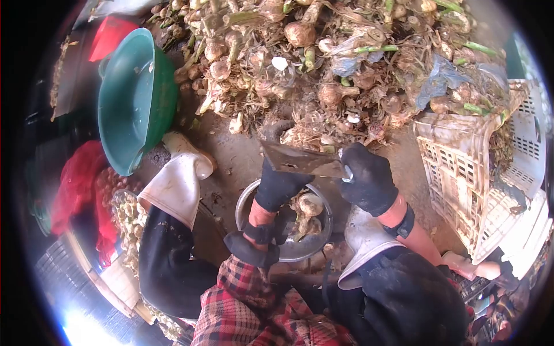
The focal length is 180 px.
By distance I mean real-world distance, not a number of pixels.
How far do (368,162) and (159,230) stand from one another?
0.41 metres

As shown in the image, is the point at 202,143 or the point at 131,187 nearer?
the point at 202,143

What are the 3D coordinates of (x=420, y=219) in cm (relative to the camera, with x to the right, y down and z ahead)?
(47.5, 14.9, 50.3)

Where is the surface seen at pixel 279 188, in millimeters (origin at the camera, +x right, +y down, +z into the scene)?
(-14, 14, 255)

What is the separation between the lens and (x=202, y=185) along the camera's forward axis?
1.938ft

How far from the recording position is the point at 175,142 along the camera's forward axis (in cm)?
48.4

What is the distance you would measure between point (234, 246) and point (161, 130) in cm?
47.9

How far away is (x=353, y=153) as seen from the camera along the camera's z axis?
0.762 ft

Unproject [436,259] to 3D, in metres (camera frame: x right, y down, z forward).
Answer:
(0.273, 0.149, 0.216)

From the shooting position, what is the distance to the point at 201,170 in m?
0.48

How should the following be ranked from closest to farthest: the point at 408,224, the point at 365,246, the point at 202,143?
the point at 408,224 < the point at 365,246 < the point at 202,143

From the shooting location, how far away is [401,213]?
0.23m

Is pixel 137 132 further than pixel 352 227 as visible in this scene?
Yes

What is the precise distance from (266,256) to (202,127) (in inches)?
17.77

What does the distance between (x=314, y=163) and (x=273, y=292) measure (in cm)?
26.2

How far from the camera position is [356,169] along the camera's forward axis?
224 millimetres

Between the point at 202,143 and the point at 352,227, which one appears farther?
the point at 202,143

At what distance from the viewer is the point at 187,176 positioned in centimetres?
42.2

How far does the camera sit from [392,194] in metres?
0.24

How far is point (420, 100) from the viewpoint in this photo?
24.5cm

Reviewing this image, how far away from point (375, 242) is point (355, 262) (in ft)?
0.16

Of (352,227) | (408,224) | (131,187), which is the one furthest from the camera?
(131,187)

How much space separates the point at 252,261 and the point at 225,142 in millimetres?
386
